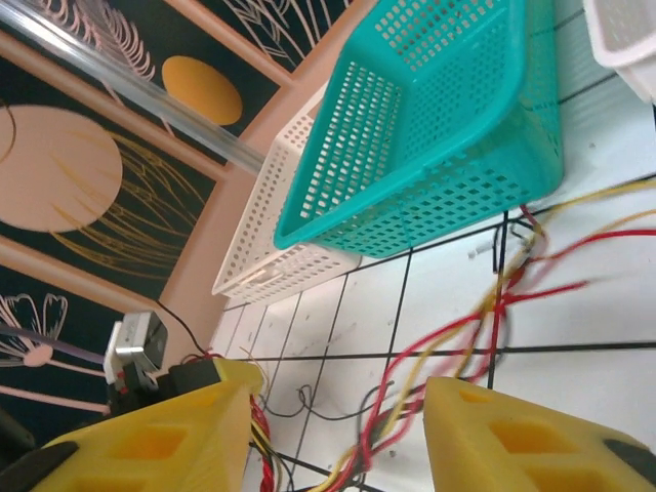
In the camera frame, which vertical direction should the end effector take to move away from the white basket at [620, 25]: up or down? Down.
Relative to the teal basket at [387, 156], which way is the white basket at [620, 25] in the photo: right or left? Right.
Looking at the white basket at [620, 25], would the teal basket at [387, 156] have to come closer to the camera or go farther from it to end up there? Closer.
